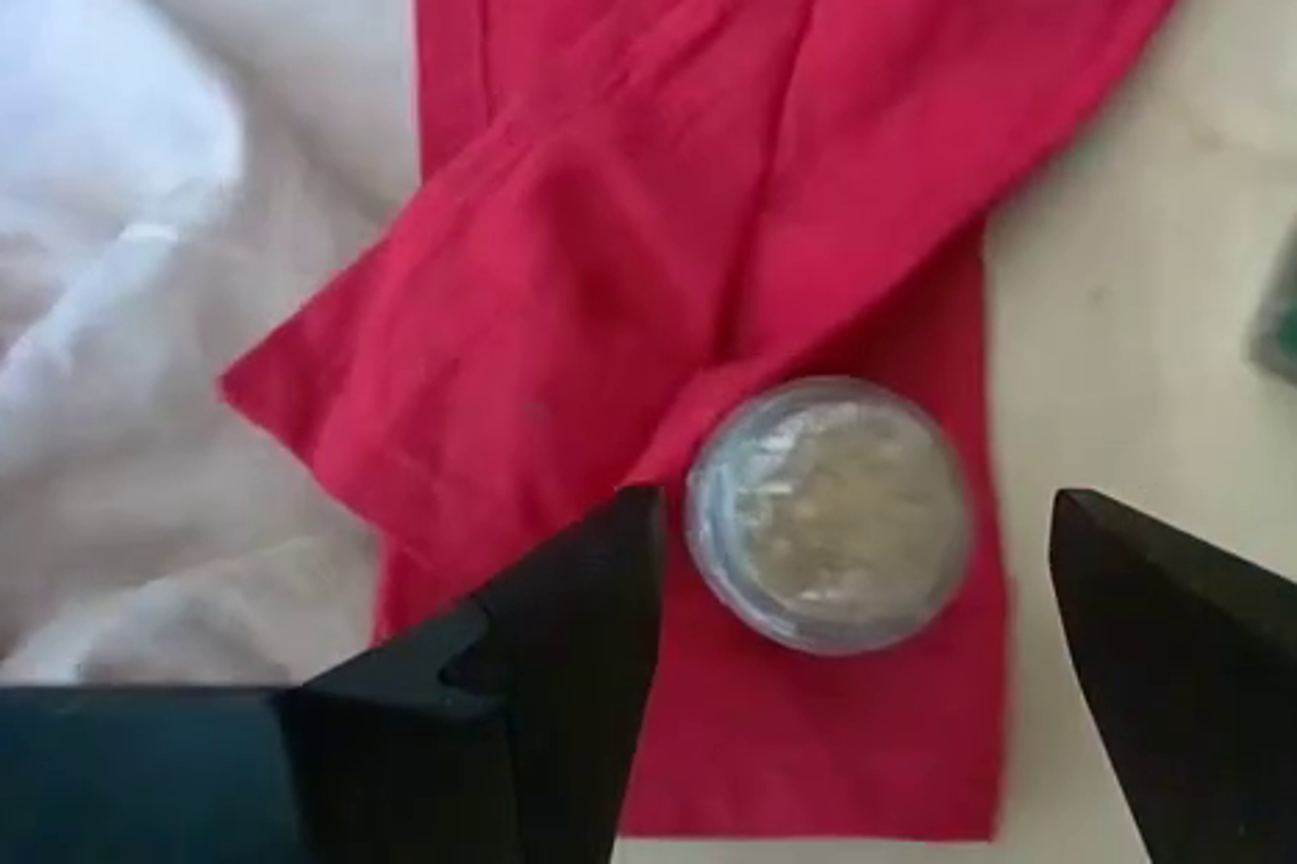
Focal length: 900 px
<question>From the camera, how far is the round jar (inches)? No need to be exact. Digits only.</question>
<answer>5</answer>
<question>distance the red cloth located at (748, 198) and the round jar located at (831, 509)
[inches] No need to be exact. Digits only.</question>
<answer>3</answer>
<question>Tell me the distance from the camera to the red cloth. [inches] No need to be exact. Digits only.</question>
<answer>7</answer>
